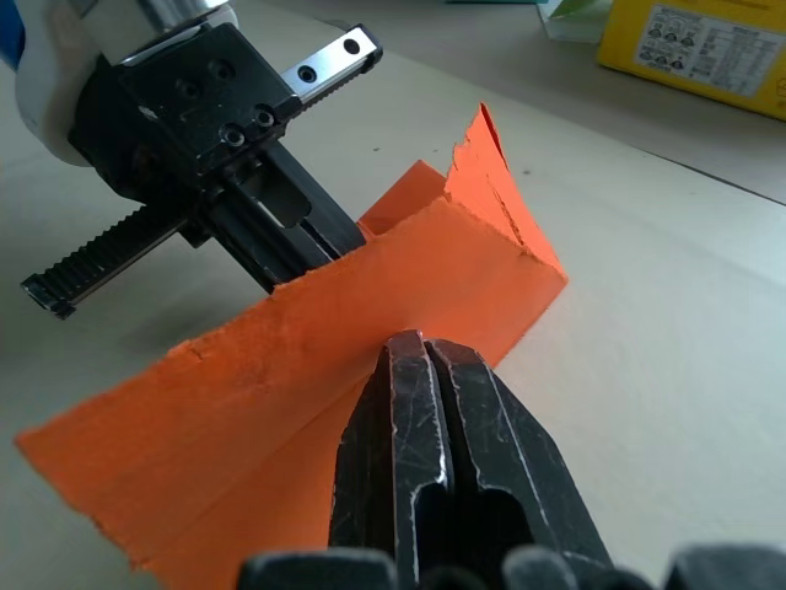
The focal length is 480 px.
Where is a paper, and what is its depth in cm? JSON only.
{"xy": [200, 464], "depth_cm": 8.6}
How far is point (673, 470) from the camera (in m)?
0.13
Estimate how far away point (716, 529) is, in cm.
11.9
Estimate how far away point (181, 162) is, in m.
0.12
